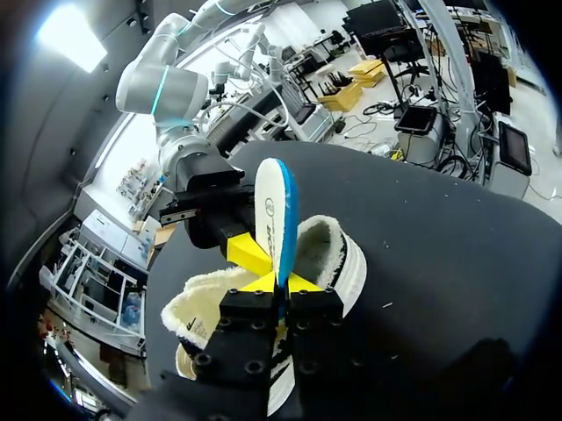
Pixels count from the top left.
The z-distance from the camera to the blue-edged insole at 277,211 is 10.5cm.
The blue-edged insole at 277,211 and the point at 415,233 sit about 12.7cm from each other.
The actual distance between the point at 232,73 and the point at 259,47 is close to 42.2cm.
